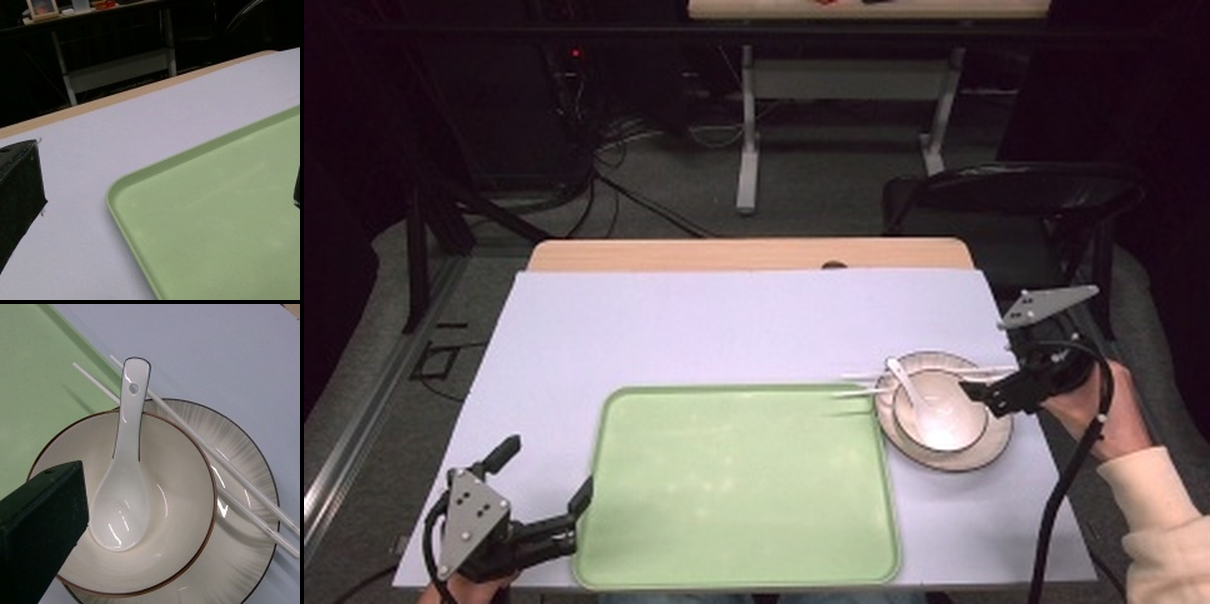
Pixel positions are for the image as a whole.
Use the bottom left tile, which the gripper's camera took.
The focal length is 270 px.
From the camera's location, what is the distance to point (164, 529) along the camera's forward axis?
8.48 inches

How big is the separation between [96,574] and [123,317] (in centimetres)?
26.7

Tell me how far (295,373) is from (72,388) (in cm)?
24.6

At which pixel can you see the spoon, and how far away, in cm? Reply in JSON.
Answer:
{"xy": [124, 459], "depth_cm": 19.6}

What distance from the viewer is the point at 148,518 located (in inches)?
8.24

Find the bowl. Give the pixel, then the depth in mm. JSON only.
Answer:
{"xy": [179, 503], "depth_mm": 218}

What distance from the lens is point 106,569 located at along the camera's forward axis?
0.195 meters

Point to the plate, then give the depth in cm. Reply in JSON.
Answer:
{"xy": [243, 492], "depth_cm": 23.3}

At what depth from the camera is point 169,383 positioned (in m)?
0.284

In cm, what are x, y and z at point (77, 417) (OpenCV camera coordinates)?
(-6.5, -3.4, 26.6)

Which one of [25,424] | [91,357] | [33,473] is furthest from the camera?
[91,357]

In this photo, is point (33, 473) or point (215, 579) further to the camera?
point (215, 579)

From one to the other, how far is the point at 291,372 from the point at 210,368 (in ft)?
0.322

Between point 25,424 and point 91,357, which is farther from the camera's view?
point 91,357

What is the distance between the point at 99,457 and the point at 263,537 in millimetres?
145

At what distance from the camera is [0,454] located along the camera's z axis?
0.252 m

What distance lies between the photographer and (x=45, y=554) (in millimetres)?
73

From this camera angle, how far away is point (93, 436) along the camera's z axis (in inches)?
7.75

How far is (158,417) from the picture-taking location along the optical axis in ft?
0.612

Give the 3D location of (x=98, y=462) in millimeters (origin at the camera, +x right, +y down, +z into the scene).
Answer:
(-37, 6, 210)
